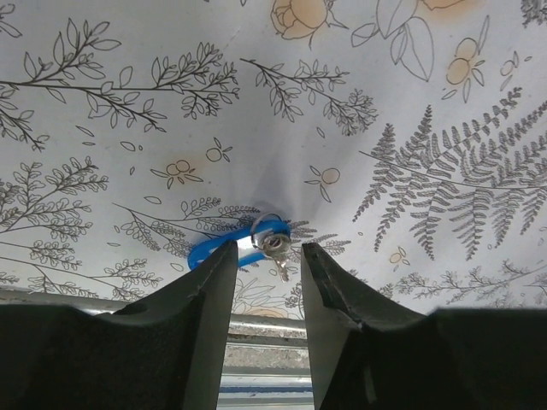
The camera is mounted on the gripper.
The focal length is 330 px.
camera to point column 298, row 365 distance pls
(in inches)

The depth is 8.8 inches.

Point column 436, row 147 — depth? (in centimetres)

Maybe 15.3 centimetres.

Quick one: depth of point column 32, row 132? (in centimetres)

10.8 centimetres, roughly.

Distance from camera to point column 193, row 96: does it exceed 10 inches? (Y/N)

N

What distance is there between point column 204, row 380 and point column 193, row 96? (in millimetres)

They're about 89 millimetres apart.

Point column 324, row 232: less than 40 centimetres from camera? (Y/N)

Y

